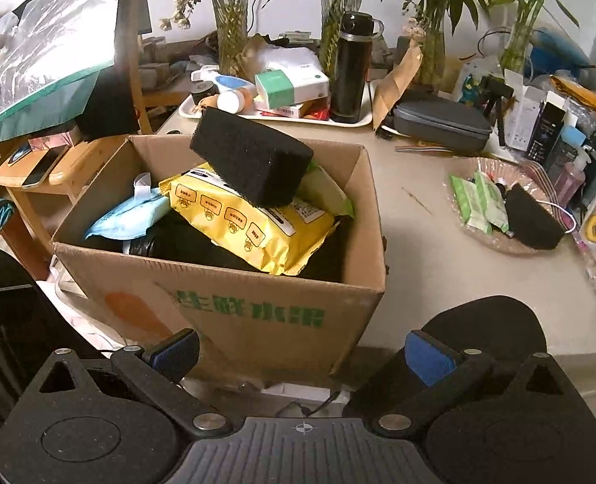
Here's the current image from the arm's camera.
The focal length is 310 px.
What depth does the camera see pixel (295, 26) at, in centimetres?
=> 103.0
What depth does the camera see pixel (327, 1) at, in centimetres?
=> 54.3
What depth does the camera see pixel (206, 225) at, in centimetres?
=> 25.4
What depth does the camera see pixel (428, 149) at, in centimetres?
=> 57.7
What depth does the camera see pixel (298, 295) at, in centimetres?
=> 20.0
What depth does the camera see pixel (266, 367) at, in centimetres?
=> 29.7
